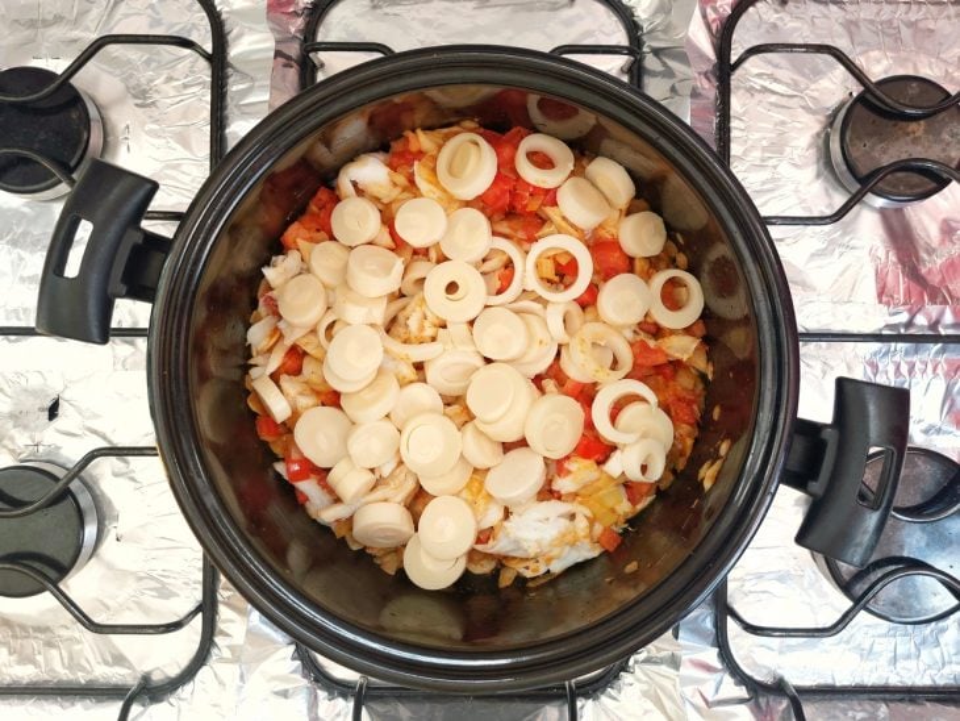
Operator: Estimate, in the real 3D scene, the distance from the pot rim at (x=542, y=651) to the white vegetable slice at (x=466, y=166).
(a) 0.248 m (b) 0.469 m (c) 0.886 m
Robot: (a) 0.248 m
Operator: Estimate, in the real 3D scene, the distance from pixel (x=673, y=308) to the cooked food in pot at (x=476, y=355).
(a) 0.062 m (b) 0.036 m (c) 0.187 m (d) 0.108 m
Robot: (d) 0.108 m
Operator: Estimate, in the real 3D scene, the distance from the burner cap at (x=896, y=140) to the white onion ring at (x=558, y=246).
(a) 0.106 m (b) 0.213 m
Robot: (b) 0.213 m
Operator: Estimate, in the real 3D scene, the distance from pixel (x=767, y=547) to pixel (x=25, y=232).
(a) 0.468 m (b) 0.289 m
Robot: (a) 0.468 m
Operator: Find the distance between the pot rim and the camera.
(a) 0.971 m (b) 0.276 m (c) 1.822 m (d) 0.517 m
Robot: (d) 0.517 m
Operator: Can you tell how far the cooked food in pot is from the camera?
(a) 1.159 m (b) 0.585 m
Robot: (b) 0.585 m
